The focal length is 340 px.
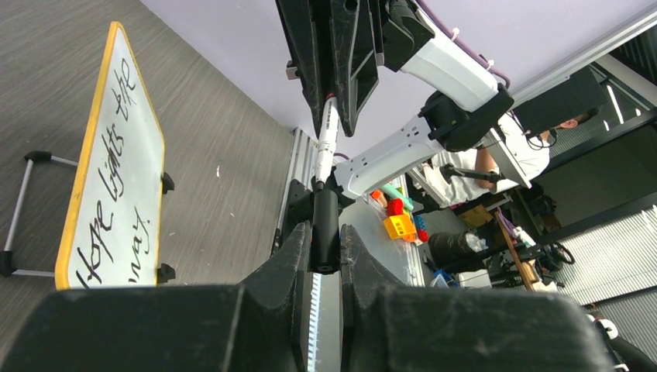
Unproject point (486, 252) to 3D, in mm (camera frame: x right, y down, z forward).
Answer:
(1653, 667, 3470)

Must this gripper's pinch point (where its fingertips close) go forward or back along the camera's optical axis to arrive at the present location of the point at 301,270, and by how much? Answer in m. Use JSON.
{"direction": "back", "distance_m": 0.055}

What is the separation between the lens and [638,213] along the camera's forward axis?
3778 mm

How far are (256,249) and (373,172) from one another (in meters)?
0.251

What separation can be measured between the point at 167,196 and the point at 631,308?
4601 millimetres

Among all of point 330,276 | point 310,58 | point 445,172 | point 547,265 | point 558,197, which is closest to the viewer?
point 310,58

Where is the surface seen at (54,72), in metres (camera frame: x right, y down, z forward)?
(-0.390, -0.165, 0.472)

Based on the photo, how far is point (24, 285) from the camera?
336 millimetres

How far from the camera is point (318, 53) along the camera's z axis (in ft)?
0.699

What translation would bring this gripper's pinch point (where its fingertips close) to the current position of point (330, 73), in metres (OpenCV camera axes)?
(0.004, -0.095, 0.074)

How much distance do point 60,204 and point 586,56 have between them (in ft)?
3.432

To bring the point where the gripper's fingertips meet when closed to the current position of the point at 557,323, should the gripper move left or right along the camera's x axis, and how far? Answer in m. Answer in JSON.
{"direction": "right", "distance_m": 0.024}

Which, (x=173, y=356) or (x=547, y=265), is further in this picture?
(x=547, y=265)

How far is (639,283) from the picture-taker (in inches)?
135.99

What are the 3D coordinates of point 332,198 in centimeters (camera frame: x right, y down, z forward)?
(0.2, 0.5, 15.6)

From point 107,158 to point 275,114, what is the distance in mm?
620

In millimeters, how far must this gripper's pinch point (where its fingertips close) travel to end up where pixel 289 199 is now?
598

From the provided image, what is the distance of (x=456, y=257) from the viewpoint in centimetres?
351.8

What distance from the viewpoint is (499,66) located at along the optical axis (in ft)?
2.641

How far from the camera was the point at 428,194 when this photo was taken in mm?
1695

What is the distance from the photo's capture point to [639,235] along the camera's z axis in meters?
3.662

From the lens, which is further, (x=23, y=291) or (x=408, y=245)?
(x=408, y=245)

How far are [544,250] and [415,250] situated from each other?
2805 millimetres

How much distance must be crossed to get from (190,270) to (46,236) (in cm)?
17.5

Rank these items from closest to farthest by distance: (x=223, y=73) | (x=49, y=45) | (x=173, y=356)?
(x=173, y=356), (x=49, y=45), (x=223, y=73)

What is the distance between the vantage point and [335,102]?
20.9 cm

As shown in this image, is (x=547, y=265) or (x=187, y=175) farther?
(x=547, y=265)
